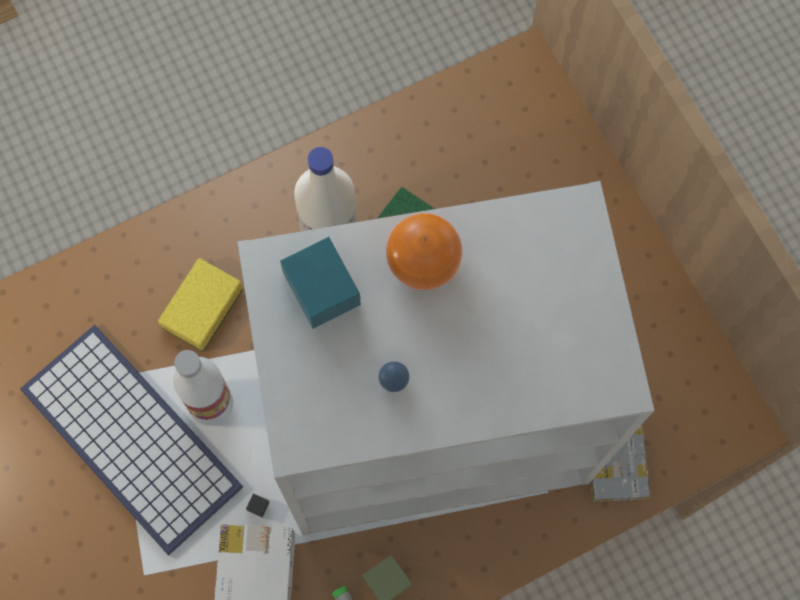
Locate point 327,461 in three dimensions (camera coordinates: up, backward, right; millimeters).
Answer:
(-158, -1364, -71)

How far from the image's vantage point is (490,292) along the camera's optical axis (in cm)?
141.4

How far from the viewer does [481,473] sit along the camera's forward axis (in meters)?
1.669

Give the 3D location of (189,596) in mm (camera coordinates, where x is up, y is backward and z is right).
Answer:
(-381, -1788, -271)

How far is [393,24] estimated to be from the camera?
2.828 m

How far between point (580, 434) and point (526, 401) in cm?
17.0

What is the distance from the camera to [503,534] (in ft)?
5.949

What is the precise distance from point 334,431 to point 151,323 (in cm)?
59.3

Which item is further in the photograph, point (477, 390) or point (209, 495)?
point (209, 495)

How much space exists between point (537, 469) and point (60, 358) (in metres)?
0.660

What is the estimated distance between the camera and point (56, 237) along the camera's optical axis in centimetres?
269.3

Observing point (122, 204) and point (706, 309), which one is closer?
point (706, 309)

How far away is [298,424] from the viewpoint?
1.374 m

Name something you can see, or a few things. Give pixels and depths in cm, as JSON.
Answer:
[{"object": "cube", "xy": [387, 580], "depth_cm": 175.1}, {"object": "box", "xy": [320, 282], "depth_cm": 137.1}]

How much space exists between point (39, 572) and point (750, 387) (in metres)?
0.969

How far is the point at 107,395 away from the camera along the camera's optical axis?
184.3 cm

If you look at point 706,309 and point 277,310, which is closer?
point 277,310

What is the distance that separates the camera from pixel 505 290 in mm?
1414
